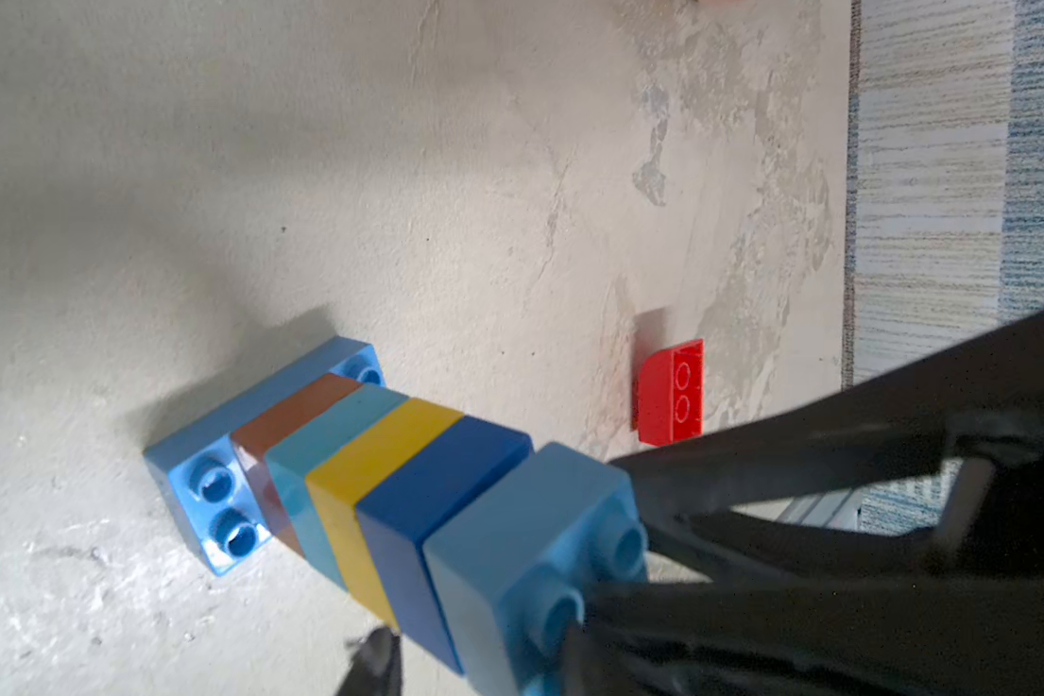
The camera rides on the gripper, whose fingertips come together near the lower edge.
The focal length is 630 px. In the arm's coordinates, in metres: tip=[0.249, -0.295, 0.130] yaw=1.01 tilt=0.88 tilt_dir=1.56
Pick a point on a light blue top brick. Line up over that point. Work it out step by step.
Light blue top brick: at (518, 566)
Where the gripper would land: (492, 659)
Offset right in the picture ≈ 0.001 m
Offset up in the picture ≈ 0.014 m
Picture right, in the arm's axes = (cos(yaw), sin(yaw)) = (cos(1.01), sin(1.01)) = (0.532, 0.847)
Picture up, in the arm's axes = (-sin(yaw), cos(yaw)) = (-0.847, 0.532)
Move = offset right · picture right + offset up · picture up = 0.001 · (0.532, 0.847) + 0.014 · (-0.847, 0.532) = (-0.011, 0.008) m
Goal = tip + move = (0.249, -0.295) + (-0.011, 0.008) = (0.238, -0.287) m
Length of the move = √((-0.011)² + 0.008²) = 0.014 m
Lined up already (within 0.02 m)? 0.014 < 0.02, so yes
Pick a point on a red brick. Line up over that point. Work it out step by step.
Red brick: at (669, 394)
Where the gripper would land: (492, 659)
Offset right in the picture ≈ 0.214 m
Offset up in the picture ≈ -0.005 m (measured parallel to the ground, though from here the point appears above the landing spot)
Picture right, in the arm's axes = (cos(yaw), sin(yaw)) = (cos(1.01), sin(1.01)) = (0.532, 0.847)
Picture up, in the arm's axes = (-sin(yaw), cos(yaw)) = (-0.847, 0.532)
Move = offset right · picture right + offset up · picture up = 0.214 · (0.532, 0.847) + (-0.005) · (-0.847, 0.532) = (0.118, 0.179) m
Goal = tip + move = (0.249, -0.295) + (0.118, 0.179) = (0.367, -0.116) m
Length of the move = √(0.118² + 0.179²) = 0.214 m
Lined up already (within 0.02 m)? 0.214 ≥ 0.02, so no
